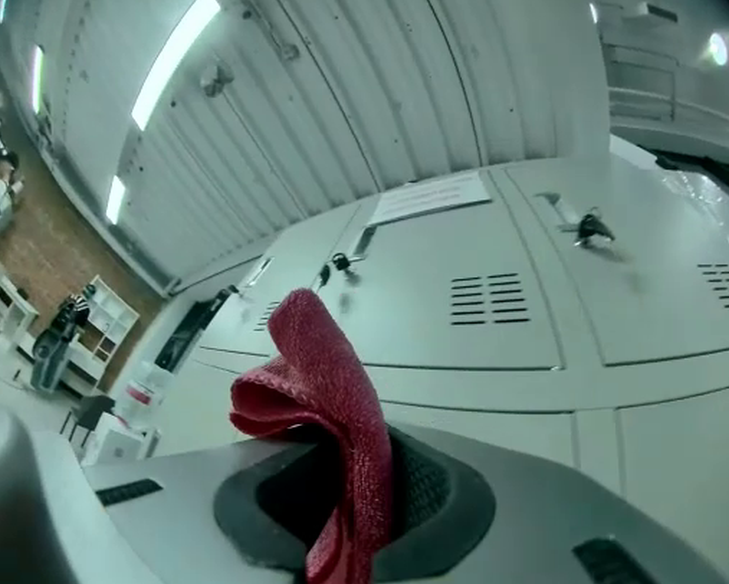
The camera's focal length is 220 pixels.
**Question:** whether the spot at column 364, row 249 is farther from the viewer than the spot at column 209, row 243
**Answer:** no

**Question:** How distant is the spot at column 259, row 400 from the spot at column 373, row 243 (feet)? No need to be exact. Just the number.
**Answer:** 1

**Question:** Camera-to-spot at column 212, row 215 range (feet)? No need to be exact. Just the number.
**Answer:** 7

